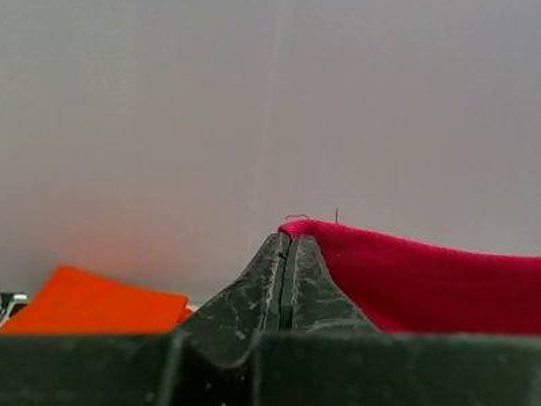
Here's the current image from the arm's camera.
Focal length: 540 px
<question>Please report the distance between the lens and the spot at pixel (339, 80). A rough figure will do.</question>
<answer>74 centimetres.</answer>
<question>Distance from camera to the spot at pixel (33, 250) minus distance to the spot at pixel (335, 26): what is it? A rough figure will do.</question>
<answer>12 centimetres.</answer>
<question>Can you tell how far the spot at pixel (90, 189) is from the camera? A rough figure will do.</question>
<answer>79 centimetres.</answer>
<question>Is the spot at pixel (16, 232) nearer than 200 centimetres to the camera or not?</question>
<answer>Yes.</answer>
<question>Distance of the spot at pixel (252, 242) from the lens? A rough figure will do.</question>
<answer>86 centimetres.</answer>
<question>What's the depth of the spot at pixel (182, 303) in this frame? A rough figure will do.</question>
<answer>83 centimetres.</answer>
